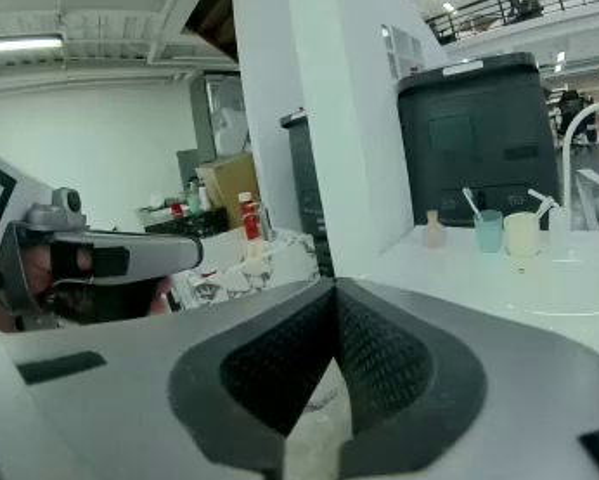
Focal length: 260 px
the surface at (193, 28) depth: 7 feet.
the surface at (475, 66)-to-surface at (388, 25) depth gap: 4 feet.
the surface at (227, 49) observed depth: 8 feet.
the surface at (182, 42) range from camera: 8 feet.
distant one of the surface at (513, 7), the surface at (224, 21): The surface at (513, 7).
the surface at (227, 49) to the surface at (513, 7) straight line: 18 feet.
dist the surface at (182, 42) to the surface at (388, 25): 8 feet.
